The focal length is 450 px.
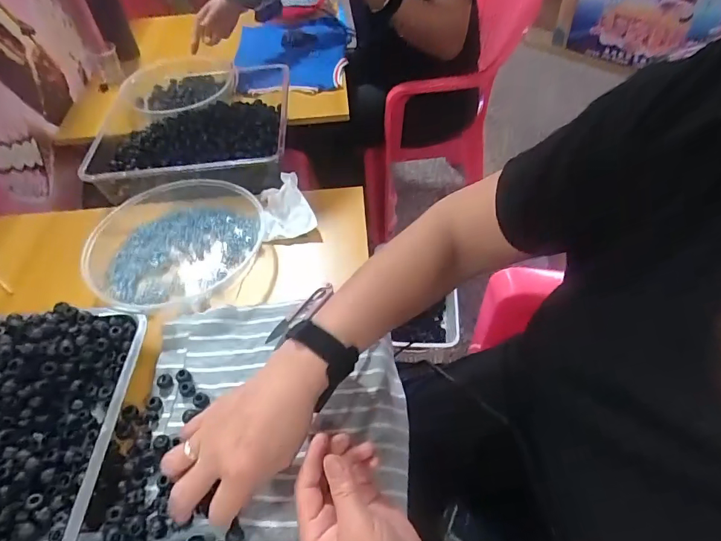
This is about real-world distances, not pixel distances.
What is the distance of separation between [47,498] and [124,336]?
0.159 meters

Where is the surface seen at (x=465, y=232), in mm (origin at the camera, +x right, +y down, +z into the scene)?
(94, -34, 404)

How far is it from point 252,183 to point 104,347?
0.327 m

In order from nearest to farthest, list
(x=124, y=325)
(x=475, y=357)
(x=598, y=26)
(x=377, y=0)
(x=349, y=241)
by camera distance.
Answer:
(x=124, y=325)
(x=475, y=357)
(x=349, y=241)
(x=377, y=0)
(x=598, y=26)

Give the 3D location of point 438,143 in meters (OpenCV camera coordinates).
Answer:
(0.199, -0.322, 1.146)

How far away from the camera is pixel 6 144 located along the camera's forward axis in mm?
790

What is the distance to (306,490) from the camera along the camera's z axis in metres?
0.357

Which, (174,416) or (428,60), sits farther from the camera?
(428,60)

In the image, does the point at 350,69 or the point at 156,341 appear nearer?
the point at 156,341

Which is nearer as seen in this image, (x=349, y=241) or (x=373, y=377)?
(x=373, y=377)

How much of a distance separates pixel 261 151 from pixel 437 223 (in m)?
0.416

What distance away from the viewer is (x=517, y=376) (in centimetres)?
51.5

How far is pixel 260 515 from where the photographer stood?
0.396m

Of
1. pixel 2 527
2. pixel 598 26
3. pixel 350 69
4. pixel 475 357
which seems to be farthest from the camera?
pixel 598 26

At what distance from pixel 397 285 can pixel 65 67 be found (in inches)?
40.66

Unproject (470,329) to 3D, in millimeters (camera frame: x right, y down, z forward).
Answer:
(268, 144, 1102)

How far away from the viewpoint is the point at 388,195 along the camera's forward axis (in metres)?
1.300

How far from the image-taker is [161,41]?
1221mm

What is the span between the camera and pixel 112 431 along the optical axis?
0.432 m

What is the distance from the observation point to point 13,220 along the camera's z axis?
0.680 m

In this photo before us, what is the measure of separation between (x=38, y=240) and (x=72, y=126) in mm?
401

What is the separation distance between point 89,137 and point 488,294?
2.855 ft

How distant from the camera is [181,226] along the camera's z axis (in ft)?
2.061
